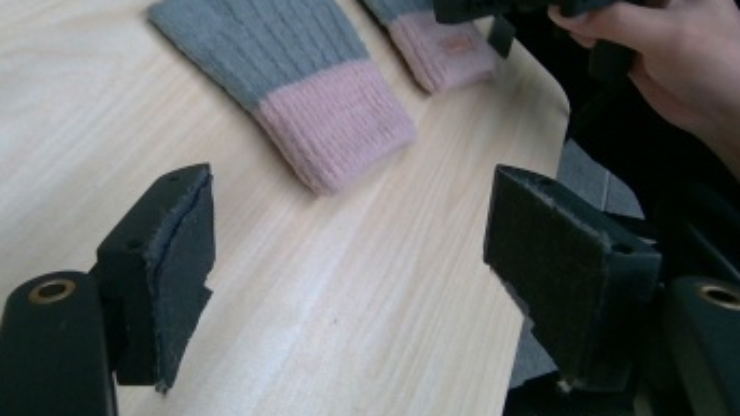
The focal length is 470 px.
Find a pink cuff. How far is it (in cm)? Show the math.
Position in the image: (335, 119)
Opposite edges: (306, 78), (367, 167)
Size in the image = √((367 - 306)² + (167 - 78)²) = 108 px
Physical size ≈ 5.0 cm
Depth = focal length × physical size / size in the image = 470 × 5.0 / 108 = 21.8 cm
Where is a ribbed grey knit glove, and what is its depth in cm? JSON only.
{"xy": [255, 22], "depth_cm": 22.5}
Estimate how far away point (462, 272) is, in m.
0.241
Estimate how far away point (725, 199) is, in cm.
32.7
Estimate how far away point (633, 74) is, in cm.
29.8
